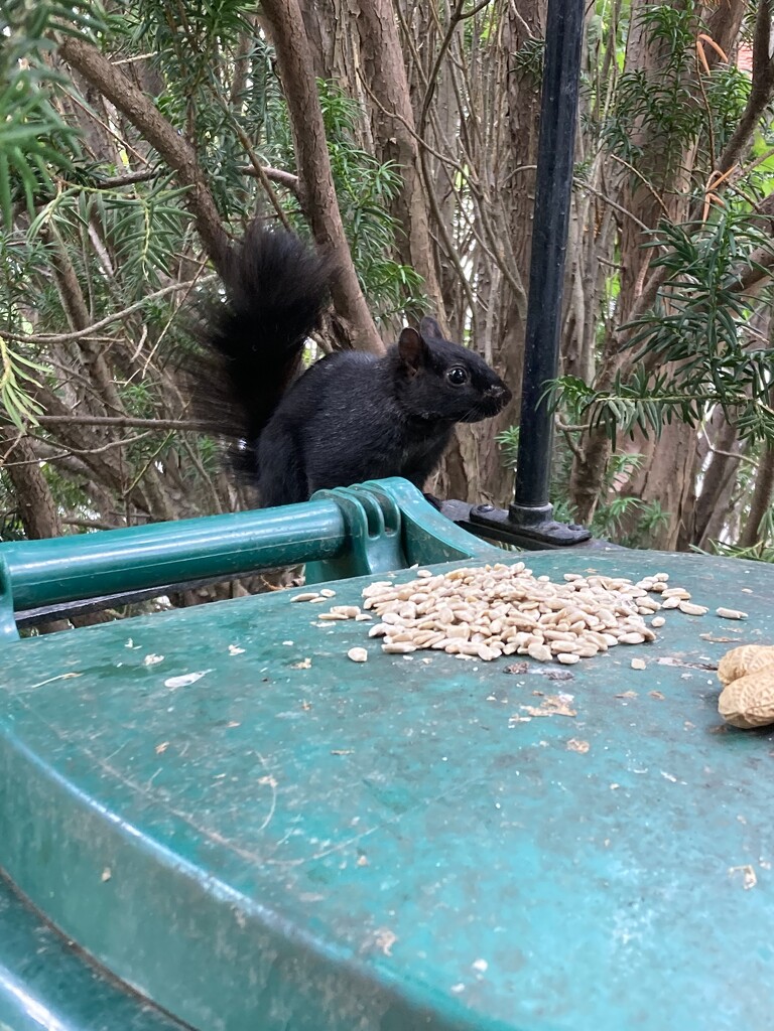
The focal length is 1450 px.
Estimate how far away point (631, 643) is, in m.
0.538
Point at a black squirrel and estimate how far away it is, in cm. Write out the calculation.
Location: (334, 389)
Opposite edges: (207, 317), (444, 444)
Apparent span = √((444 − 207)² + (444 − 317)²) = 269 px
Real span ≈ 17.0 cm
Depth = focal length × real span ÷ apparent span = 1450 × 17.0 ÷ 269 = 91.6 cm
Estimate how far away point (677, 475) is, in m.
1.202
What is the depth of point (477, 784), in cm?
44.9
